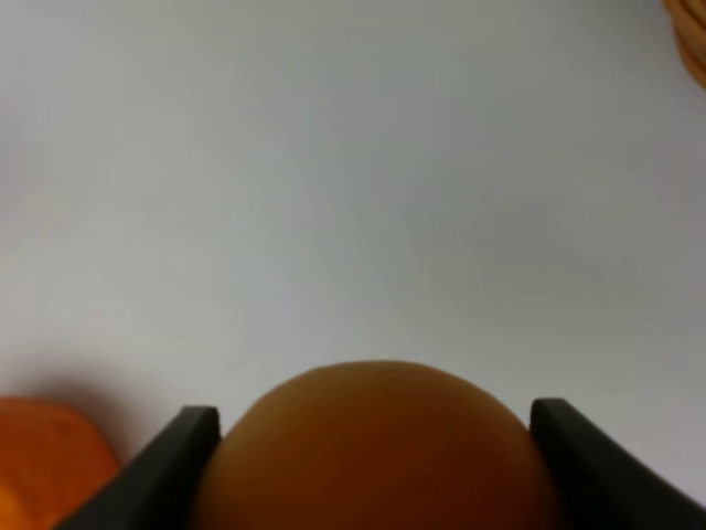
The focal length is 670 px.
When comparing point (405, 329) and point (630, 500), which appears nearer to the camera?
point (630, 500)

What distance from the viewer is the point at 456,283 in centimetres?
22.0

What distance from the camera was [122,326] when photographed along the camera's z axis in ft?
0.768

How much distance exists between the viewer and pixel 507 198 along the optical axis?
0.215 meters

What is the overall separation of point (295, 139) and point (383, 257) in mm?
48

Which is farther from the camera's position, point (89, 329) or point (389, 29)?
point (89, 329)

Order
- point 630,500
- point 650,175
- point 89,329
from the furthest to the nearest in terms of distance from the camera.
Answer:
point 89,329
point 650,175
point 630,500

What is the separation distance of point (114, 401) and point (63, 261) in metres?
0.052

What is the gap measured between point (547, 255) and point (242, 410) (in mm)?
116

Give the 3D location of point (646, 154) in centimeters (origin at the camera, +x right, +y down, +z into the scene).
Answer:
(9.0, -3.5, 20.9)

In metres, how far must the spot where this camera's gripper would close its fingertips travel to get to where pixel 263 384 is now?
0.118

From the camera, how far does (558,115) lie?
21.1 cm

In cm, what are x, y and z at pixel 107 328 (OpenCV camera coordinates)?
(-8.6, 2.1, 23.5)

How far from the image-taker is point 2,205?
0.764ft

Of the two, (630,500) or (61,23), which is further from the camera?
(61,23)

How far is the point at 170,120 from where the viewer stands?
22.4 centimetres

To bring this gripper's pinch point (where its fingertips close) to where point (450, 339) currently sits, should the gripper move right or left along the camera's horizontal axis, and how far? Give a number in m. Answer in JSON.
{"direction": "right", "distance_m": 0.029}

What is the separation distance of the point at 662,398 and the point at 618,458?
0.129m

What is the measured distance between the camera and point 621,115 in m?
0.209

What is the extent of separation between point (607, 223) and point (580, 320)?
3.2cm

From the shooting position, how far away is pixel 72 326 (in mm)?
236

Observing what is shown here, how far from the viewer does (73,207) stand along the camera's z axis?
0.230 m

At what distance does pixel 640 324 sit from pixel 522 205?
53mm

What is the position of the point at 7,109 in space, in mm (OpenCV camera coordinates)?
(-117, -53, 229)

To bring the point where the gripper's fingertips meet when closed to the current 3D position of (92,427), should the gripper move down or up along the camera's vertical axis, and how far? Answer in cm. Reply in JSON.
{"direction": "down", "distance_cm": 2.7}

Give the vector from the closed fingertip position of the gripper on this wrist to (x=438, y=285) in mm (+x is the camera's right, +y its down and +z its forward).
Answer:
(25, -24, 101)

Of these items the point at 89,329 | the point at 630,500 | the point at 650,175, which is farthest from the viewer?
the point at 89,329
